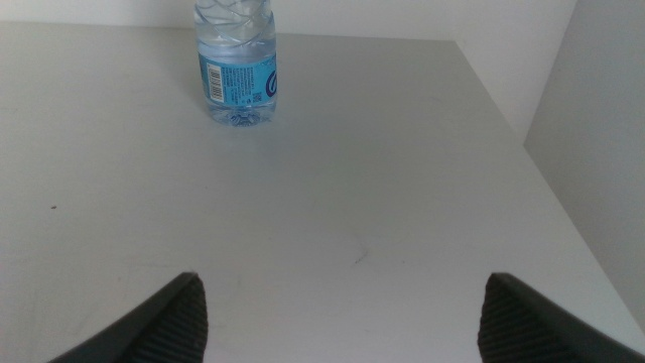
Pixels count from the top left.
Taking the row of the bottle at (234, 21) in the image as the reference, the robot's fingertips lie below it.
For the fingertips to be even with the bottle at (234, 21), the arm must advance 28.5 centimeters.
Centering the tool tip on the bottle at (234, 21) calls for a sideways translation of 7.7 centimeters left.
